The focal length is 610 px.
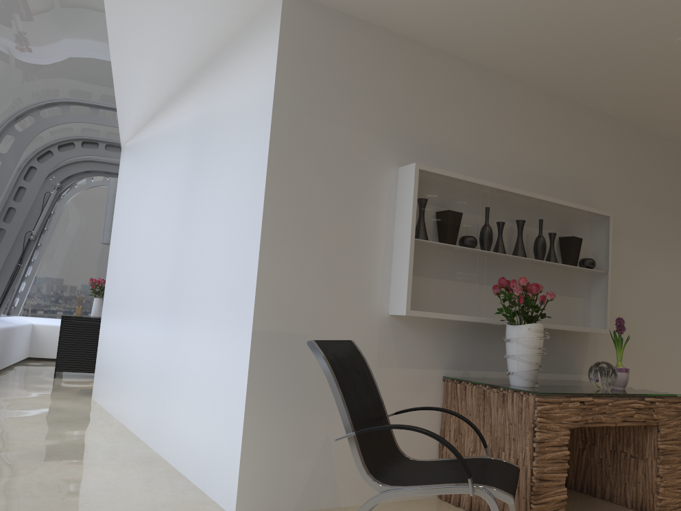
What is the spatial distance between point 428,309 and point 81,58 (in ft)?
13.2

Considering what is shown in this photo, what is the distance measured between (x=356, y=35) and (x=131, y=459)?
319cm

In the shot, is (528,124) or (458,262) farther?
(528,124)

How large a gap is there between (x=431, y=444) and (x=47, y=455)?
2.59 meters

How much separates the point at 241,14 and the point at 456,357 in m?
2.58

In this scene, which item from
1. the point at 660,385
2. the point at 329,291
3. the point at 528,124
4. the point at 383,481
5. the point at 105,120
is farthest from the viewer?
the point at 105,120

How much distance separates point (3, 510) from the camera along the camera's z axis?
2.98 metres

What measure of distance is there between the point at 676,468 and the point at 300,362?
2527 mm

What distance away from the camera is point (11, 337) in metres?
8.79

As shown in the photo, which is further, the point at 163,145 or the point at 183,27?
the point at 163,145

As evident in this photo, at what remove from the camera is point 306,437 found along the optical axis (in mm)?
3379

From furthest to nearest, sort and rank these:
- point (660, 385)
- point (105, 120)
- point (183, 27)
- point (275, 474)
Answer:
point (105, 120) > point (660, 385) > point (183, 27) > point (275, 474)

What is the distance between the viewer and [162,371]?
4558 millimetres

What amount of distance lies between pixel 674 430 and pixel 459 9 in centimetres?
294

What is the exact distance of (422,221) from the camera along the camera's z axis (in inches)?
145

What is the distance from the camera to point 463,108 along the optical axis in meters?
4.14

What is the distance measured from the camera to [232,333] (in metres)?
3.47

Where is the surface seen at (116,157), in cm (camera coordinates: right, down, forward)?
(-304, -133, 825)

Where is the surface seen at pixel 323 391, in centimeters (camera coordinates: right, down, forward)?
(-10, 77, 345)

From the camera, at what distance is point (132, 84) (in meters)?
5.10

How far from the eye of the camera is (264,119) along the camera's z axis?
3465mm

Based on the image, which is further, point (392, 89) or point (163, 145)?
point (163, 145)

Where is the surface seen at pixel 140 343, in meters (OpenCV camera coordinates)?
(-1.72, 0.76, 5.22)
